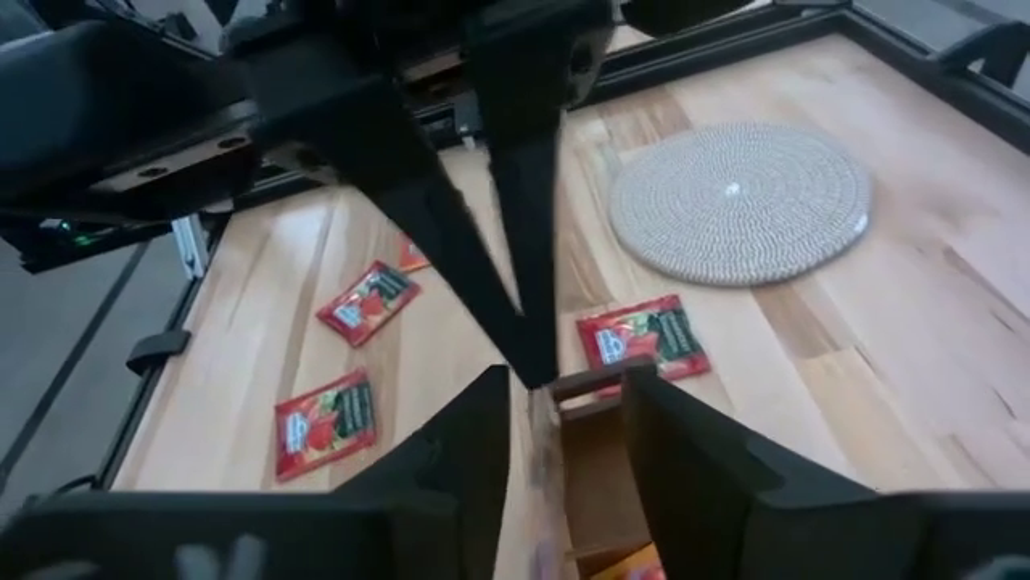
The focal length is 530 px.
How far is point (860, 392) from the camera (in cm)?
29.7
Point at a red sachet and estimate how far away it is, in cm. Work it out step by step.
Location: (383, 289)
Endpoints: (338, 329), (400, 273)
Apparent span = √((400 − 338)² + (329 − 273)²) = 84 px
True span ≈ 7.2 cm
Distance from the camera = focal length × true span ÷ apparent span = 530 × 7.2 ÷ 84 = 45.4 cm
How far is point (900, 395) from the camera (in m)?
0.290
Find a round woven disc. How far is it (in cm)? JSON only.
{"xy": [742, 198], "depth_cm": 41.3}
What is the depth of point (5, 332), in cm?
207.9
